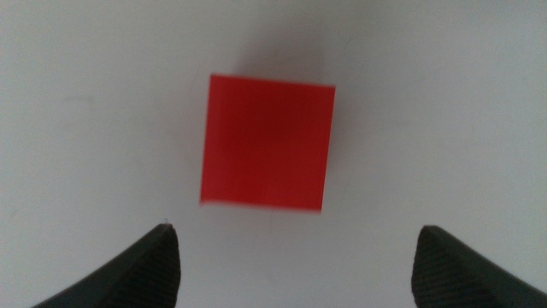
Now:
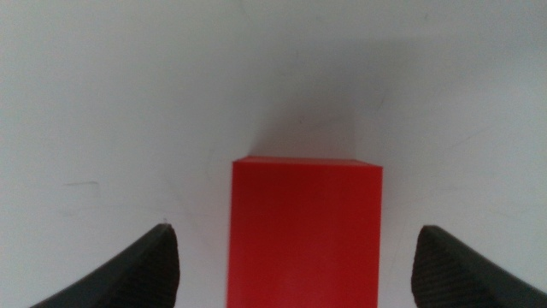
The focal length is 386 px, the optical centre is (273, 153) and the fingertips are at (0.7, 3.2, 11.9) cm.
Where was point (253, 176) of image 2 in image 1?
[228, 90]
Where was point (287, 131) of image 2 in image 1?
[263, 61]
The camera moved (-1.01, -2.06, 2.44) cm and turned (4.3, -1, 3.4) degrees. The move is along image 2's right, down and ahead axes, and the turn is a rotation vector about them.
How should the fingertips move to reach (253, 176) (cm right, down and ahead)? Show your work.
In image 1: (228, 90)
Lens distortion: small
Without the rotation = (228, 90) rotated by (-4.3, 1, -3.4) degrees = (232, 122)
Parallax in y = 122 − 176 = -54 px
Pixels from centre = 122 − 153 = -31 px
Depth = (focal length × move down − pixels from centre × move ahead) ÷ parallax = (386 × (-2.06) − (-31) × 2.44) ÷ (-54) = (-795.16 − (-75.64)) ÷ (-54) = -719.52 ÷ (-54) = 13.3 cm
Right of the camera = (x − centre x) × depth ÷ focal length = (253 − 273) × 13.3 ÷ 386 = -0.7 cm
Down from the camera = (y − centre y) × depth ÷ focal length = (176 − 153) × 13.3 ÷ 386 = 0.8 cm
From the fingertips = (right, down, depth) − fingertips = (-0.7, 0.8, 13.3) − (0.7, 3.2, 11.9) = (-1.4, -2.4, 1.4) cm
Between the fingers? no
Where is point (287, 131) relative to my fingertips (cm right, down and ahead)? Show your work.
In image 1: (263, 61)
Lens distortion: small
Without the rotation = (263, 61) rotated by (-4.3, 1, -3.4) degrees = (265, 92)
Parallax in y = 92 − 131 = -39 px
Pixels from centre = 92 − 153 = -61 px
Depth = (focal length × move down − pixels from centre × move ahead) ÷ parallax = (386 × (-2.06) − (-61) × 2.44) ÷ (-39) = (-795.16 − (-148.84)) ÷ (-39) = -646.32 ÷ (-39) = 16.6 cm
Right of the camera = (x − centre x) × depth ÷ focal length = (287 − 273) × 16.6 ÷ 386 = 0.6 cm
Down from the camera = (y − centre y) × depth ÷ focal length = (131 − 153) × 16.6 ÷ 386 = -0.9 cm
From the fingertips = (right, down, depth) − fingertips = (0.6, -0.9, 16.6) − (0.7, 3.2, 11.9) = (-0.1, -4.1, 4.7) cm
Between the fingers? no
